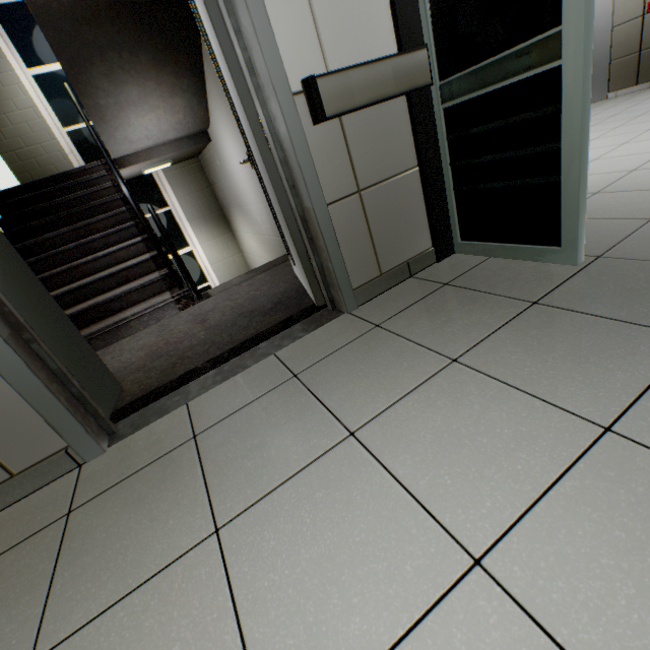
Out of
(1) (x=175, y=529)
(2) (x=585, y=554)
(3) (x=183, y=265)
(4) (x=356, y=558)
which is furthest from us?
(3) (x=183, y=265)

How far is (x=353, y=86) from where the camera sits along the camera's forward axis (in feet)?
5.09

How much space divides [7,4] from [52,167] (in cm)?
235

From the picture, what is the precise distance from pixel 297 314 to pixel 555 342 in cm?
142

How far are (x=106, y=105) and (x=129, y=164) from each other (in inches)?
43.8

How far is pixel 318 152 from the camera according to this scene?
5.28 feet

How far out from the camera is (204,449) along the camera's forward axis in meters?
1.29

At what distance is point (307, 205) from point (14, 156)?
22.1 feet

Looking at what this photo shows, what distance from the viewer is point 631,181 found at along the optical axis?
7.52ft

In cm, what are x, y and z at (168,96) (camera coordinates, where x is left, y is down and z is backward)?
(204, -296, -422)

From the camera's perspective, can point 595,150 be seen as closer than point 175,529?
No

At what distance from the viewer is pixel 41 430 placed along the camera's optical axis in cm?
138

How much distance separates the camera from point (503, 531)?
731 mm

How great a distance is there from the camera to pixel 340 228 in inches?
70.0

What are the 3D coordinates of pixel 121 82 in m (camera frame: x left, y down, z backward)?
(2.35, -2.80, -3.76)

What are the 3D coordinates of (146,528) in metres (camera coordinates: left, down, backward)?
(0.58, 0.66, -1.05)

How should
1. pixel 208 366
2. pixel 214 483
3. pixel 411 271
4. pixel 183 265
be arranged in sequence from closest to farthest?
pixel 214 483, pixel 208 366, pixel 411 271, pixel 183 265

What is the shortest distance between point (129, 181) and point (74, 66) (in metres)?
3.32

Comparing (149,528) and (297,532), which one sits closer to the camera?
(297,532)

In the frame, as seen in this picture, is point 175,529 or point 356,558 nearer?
point 356,558

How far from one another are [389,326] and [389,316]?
106 millimetres

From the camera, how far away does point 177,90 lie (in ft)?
13.8

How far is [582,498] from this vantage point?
29.1 inches
